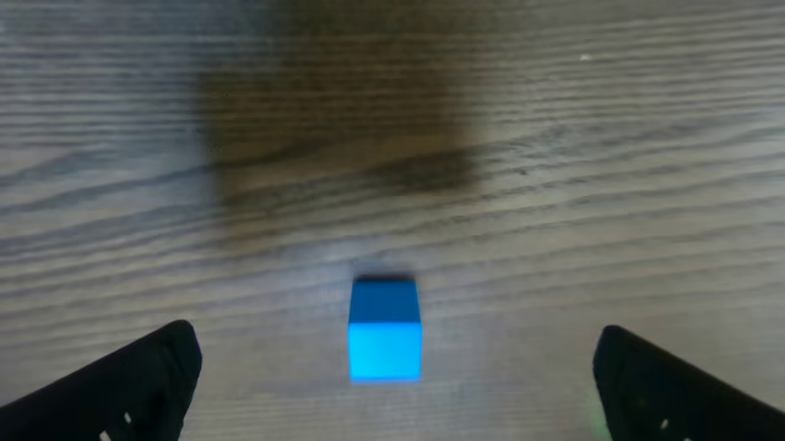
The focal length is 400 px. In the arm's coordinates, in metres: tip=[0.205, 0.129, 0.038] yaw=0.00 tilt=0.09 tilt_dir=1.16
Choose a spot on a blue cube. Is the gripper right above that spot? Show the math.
Blue cube: pixel (385, 326)
Where the gripper would land: (388, 243)
Gap right in the picture ~ -0.001 m
Gap up in the picture ~ -0.020 m
Picture right, in the arm's axes = (cos(yaw), sin(yaw)) = (cos(0.00), sin(0.00)) = (1.000, 0.000)
Picture up, in the arm's axes = (-sin(yaw), cos(yaw)) = (0.000, 1.000)
Move = gap right * picture right + gap up * picture up = -0.001 * (1.000, 0.000) + (-0.020) * (0.000, 1.000) = (-0.001, -0.020) m
New position = tip + move = (0.205, 0.129) + (-0.001, -0.020) = (0.204, 0.109) m
Length of the move = sqrt((-0.001)**2 + (-0.020)**2) = 0.02002 m
Lined up (within 0.02 m)? 0.02002 >= 0.02, so no
